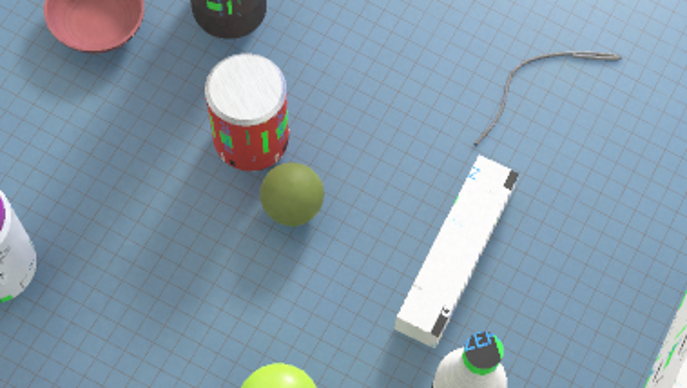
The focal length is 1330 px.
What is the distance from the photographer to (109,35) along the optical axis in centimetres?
136.5

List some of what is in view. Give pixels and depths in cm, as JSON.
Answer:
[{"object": "can", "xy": [247, 111], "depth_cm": 121.7}]

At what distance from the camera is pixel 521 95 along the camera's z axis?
53.26 inches

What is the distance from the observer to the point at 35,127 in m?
1.328

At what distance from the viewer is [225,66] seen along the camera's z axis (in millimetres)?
1234

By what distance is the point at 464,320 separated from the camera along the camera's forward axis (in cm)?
125.8

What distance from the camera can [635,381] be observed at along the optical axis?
123.7 centimetres

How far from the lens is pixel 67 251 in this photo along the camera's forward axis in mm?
1279
